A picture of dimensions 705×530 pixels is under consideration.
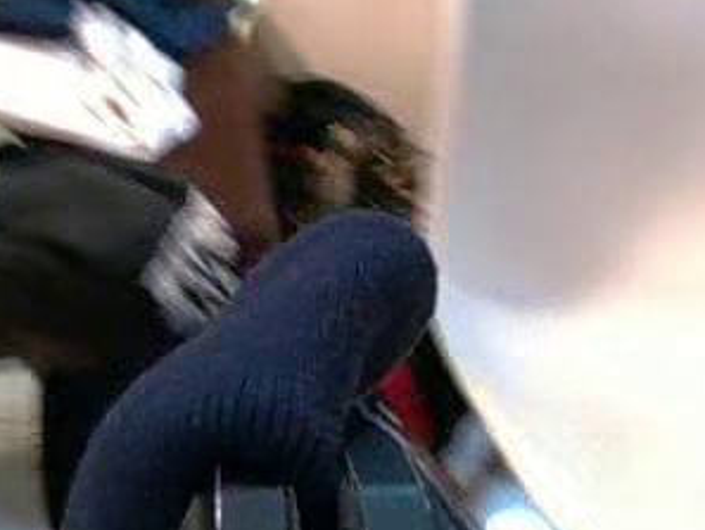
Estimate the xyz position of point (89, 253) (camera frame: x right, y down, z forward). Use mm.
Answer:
(-130, -6, 465)

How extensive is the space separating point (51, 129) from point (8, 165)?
0.032 meters

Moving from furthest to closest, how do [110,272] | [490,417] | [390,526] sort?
[490,417] → [110,272] → [390,526]

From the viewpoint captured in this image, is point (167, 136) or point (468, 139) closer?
point (167, 136)

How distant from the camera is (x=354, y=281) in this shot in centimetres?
11.1

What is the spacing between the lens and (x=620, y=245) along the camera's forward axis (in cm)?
89.8

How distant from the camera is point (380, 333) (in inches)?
4.32

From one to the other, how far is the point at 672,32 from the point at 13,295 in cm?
65.1

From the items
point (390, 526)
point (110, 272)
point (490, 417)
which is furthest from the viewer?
point (490, 417)

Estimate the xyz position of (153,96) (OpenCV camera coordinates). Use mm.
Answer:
(-126, -106, 598)

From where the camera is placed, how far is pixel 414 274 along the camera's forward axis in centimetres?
11.8

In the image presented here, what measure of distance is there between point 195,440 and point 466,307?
2.466 ft

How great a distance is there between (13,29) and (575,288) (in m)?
0.535

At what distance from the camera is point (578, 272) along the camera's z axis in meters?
0.883

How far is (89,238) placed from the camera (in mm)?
470

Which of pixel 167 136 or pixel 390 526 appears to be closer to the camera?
pixel 390 526

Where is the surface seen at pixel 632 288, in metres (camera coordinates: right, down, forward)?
(0.247, 0.022, 0.903)

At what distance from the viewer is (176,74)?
644mm

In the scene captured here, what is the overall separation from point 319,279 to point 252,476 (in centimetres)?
3.1

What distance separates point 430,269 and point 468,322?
2.338 feet

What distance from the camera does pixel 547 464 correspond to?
797 mm

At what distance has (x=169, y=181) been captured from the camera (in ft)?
1.693

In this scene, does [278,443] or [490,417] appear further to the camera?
[490,417]
